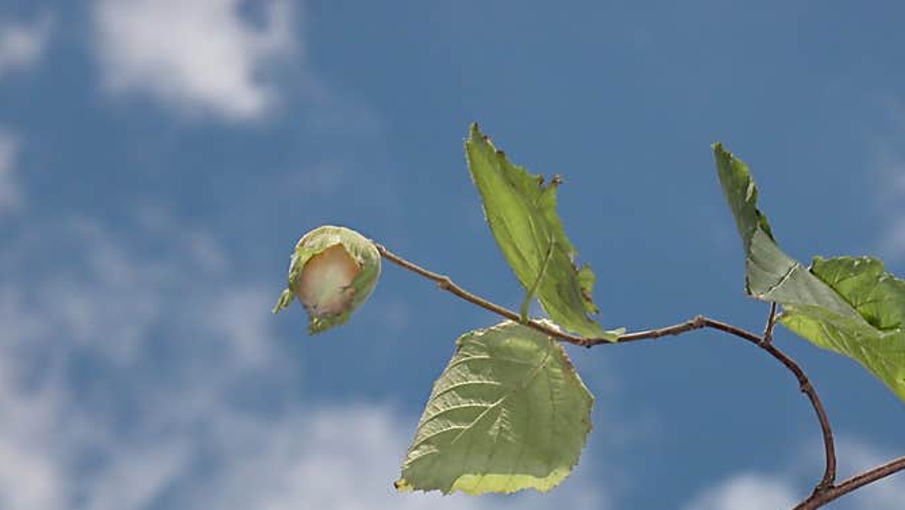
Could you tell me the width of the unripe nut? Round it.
I'd put it at 0.02 metres.
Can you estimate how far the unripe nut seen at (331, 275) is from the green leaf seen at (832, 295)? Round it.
0.10 metres
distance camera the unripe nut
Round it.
Its depth is about 0.34 metres.
